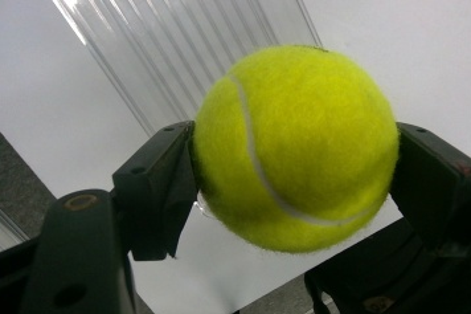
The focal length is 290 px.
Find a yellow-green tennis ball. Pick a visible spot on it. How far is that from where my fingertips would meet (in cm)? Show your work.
Where the fingertips would meet: at (292, 146), depth: about 10.8 cm
Yellow-green tennis ball: at (295, 134), depth: about 6.4 cm
Forward = object depth - fingertip depth = 6.4 - 10.8 = -4.4 cm
Right of the fingertips: about -0.1 cm
Down from the fingertips: about -0.1 cm
Distance = sqrt(forward^2 + right^2 + down^2) = sqrt((-4.4)^2 + (-0.1)^2 + (-0.1)^2) = 4.4 cm
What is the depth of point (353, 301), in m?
0.385
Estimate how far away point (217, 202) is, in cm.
7.8
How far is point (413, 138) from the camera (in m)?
0.088
